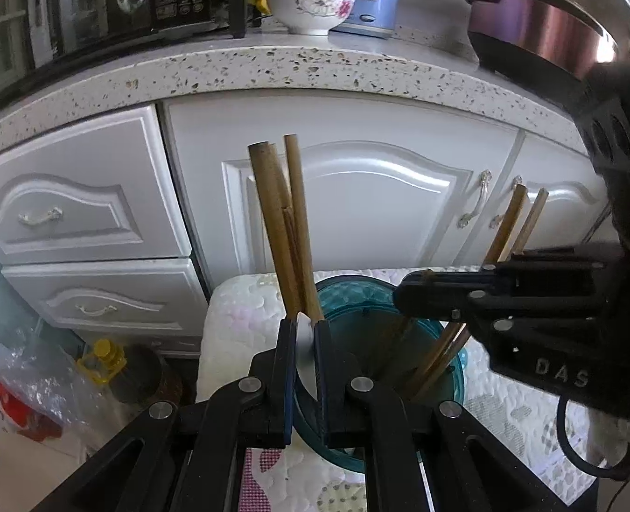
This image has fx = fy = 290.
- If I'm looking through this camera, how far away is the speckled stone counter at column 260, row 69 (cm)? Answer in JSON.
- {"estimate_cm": 21}
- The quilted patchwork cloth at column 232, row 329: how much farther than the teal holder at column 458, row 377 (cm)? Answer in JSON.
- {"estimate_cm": 13}
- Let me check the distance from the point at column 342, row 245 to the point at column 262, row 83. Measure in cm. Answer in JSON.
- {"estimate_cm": 26}
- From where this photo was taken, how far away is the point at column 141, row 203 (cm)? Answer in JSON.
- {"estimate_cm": 29}
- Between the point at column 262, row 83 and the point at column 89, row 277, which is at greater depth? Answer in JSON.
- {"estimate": "point at column 89, row 277"}
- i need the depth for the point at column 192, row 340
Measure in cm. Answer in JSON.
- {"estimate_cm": 55}
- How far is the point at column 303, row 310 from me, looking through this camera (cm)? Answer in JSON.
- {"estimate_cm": 15}
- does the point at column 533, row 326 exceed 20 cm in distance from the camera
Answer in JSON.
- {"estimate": false}
